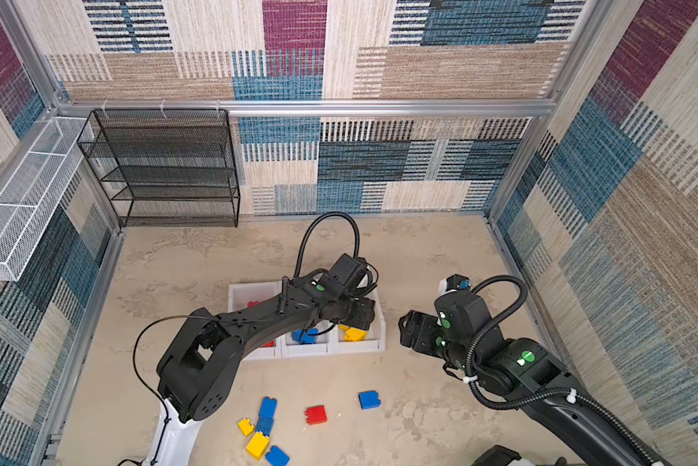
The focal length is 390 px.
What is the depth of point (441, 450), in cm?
81.4
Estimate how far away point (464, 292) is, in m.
0.59
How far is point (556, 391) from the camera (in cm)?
48.2
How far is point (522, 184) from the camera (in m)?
1.11
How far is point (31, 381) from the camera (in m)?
0.85
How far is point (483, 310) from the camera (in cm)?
55.8
